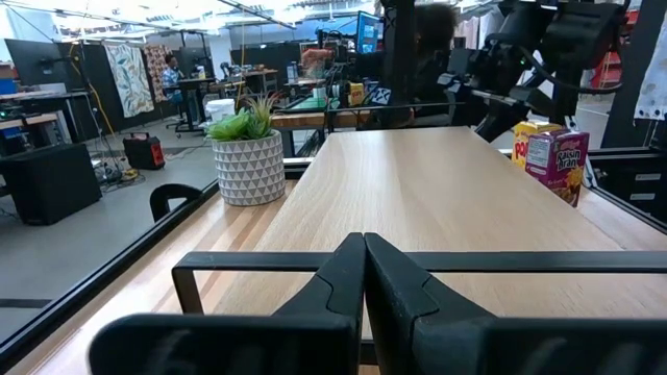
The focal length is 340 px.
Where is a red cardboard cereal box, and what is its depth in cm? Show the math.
Pixel: (557, 147)
Edges: (526, 162), (583, 170)
Size in pixels = sqrt((583 - 526)^2 + (170 - 162)^2) = 58 px
Actual size: about 8.4 cm
Depth = focal length * actual size / size in pixels = 340 * 8.4 / 58 = 49.2 cm
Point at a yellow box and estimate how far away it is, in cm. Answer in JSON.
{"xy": [526, 130], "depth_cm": 56.5}
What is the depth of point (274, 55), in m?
4.78
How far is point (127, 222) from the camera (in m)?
2.92
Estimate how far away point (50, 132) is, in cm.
346.1
